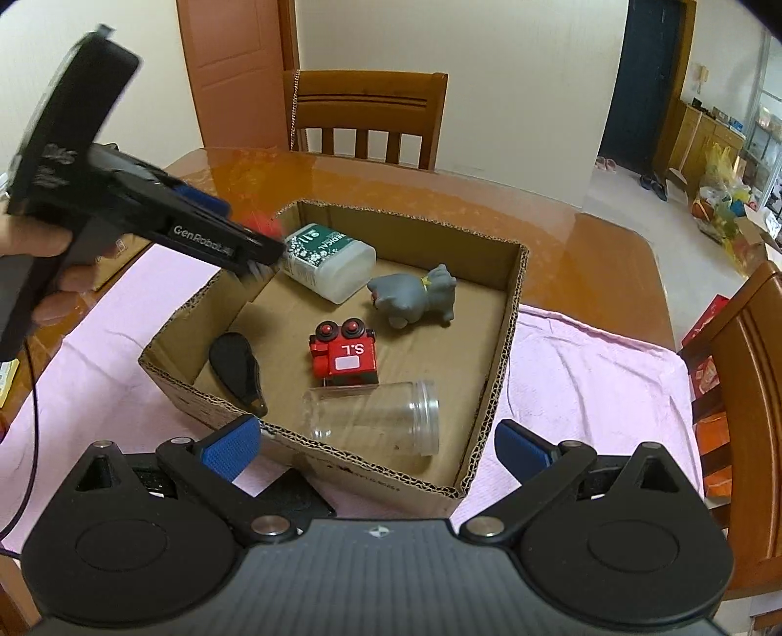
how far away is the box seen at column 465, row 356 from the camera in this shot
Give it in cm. 30.9 centimetres
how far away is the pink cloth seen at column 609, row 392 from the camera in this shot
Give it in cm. 29.3 centimetres
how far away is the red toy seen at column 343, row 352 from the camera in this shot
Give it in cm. 27.5 centimetres
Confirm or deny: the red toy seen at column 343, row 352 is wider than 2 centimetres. yes
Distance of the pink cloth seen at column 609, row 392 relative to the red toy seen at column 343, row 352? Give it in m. 0.250 metres
